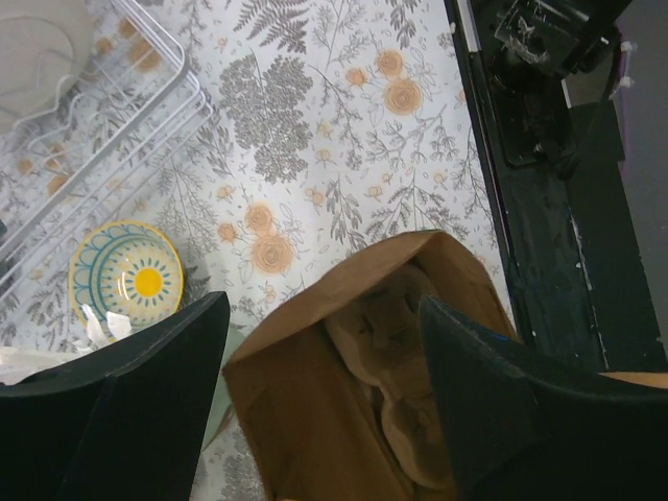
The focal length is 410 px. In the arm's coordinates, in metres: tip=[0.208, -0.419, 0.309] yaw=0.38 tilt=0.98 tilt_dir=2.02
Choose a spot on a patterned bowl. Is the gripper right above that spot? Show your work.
Patterned bowl: at (126, 271)
Going straight down, the gripper lands at: (353, 298)
Offset right in the image ≈ -0.251 m
Offset up in the image ≈ 0.027 m
Image right, in the arm's axes = (cos(yaw), sin(yaw)) = (cos(0.38), sin(0.38)) = (0.929, 0.371)
Image up, in the arm's axes = (-sin(yaw), cos(yaw)) = (-0.371, 0.929)
Move = offset right × image right + offset up × image up = -0.251 × (0.929, 0.371) + 0.027 × (-0.371, 0.929) = (-0.243, -0.068) m
Goal = tip + move = (0.208, -0.419) + (-0.243, -0.068) = (-0.035, -0.487) m
Length of the move = √((-0.243)² + (-0.068)²) = 0.252 m
Lined up (within 0.02 m)? 0.252 ≥ 0.02, so no
